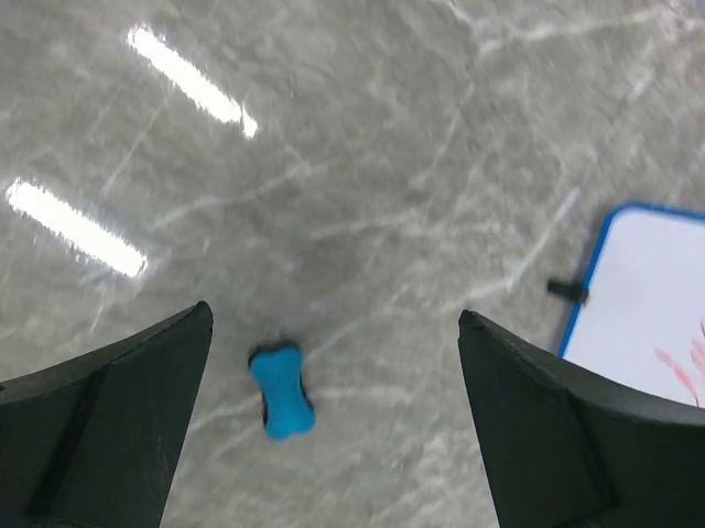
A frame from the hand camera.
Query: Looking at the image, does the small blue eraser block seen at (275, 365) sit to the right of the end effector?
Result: no
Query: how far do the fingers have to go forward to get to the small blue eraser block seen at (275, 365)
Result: That'd be 5.6cm.
